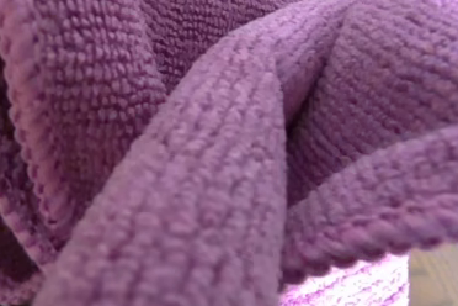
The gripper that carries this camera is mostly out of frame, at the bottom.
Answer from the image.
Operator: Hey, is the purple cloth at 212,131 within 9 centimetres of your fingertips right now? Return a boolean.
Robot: True
